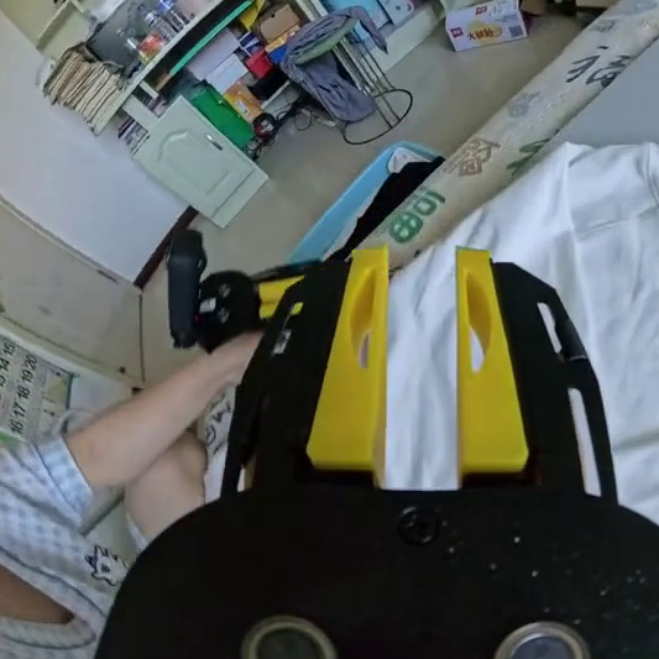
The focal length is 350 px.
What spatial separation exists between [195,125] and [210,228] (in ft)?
2.693

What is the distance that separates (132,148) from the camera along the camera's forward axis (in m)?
1.819

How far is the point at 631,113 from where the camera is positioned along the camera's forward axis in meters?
0.294

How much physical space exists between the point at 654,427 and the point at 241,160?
2327 mm

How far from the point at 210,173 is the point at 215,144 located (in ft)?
0.621

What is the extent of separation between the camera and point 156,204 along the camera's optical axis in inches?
104.95

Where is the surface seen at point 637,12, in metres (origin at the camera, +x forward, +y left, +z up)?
(0.322, -0.595, 0.646)

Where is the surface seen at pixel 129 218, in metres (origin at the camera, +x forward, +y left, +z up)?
(2.618, 1.676, 0.805)

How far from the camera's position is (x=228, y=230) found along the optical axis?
7.559 feet

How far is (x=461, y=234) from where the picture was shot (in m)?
0.423

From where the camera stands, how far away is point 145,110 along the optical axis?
1675 millimetres

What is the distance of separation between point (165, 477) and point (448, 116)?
1660 mm

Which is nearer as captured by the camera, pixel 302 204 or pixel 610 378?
pixel 610 378

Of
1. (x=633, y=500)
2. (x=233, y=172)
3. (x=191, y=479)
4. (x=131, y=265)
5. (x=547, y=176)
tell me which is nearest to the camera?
(x=633, y=500)

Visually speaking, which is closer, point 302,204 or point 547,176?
point 547,176

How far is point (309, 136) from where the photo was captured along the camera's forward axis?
210.2cm

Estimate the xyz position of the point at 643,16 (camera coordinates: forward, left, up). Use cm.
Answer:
(30.8, -58.9, 61.8)

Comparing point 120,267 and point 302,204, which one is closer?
point 302,204

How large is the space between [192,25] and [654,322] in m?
2.248

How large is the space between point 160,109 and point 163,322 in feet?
4.711

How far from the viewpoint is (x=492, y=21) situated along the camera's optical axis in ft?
3.952

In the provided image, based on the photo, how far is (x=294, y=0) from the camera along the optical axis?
1.473m

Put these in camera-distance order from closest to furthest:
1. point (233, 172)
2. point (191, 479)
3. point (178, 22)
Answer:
point (191, 479) → point (178, 22) → point (233, 172)
